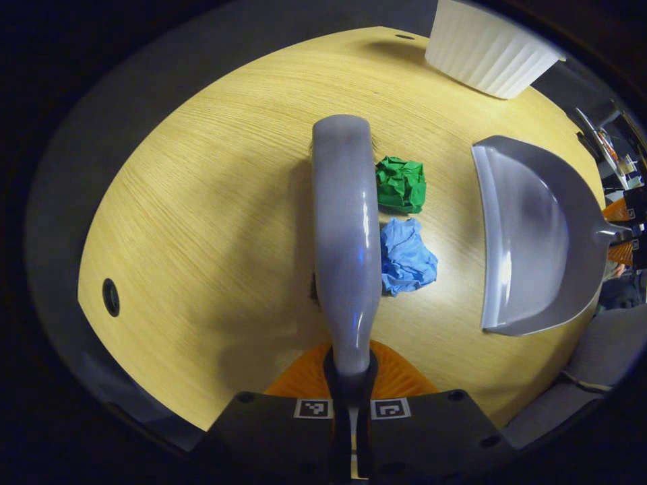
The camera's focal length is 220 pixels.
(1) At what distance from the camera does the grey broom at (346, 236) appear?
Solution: Roughly 101 mm.
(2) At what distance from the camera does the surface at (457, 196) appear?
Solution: Roughly 167 mm.
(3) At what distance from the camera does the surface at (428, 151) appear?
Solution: Roughly 171 mm.
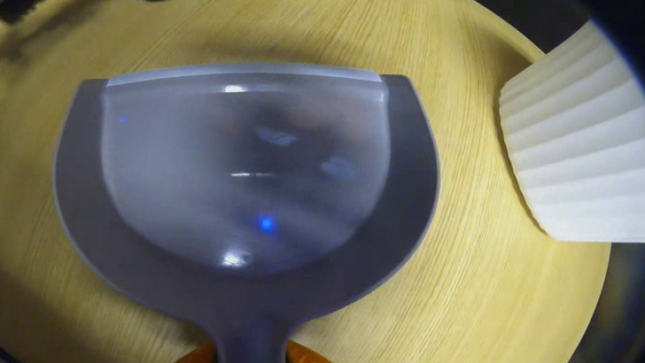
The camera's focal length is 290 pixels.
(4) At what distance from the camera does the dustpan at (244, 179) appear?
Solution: Roughly 155 mm.
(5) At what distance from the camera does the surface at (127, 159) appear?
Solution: Roughly 137 mm.
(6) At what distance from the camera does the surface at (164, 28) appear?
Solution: Roughly 190 mm.
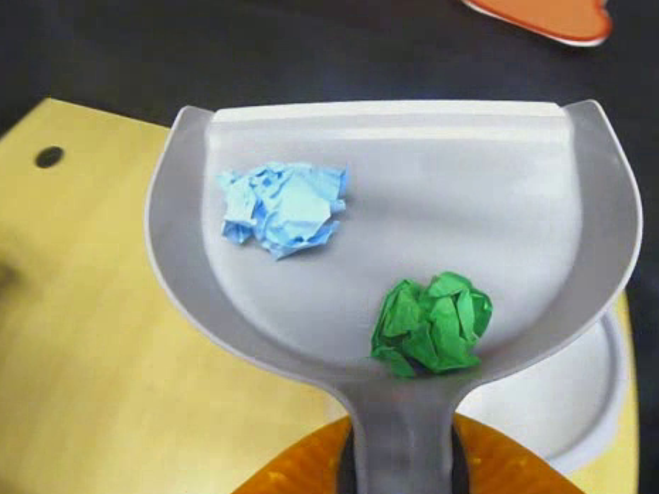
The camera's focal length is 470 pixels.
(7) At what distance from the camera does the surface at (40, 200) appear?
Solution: Roughly 490 mm.
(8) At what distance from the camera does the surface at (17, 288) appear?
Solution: Roughly 413 mm.
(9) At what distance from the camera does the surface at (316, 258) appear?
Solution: Roughly 177 mm.
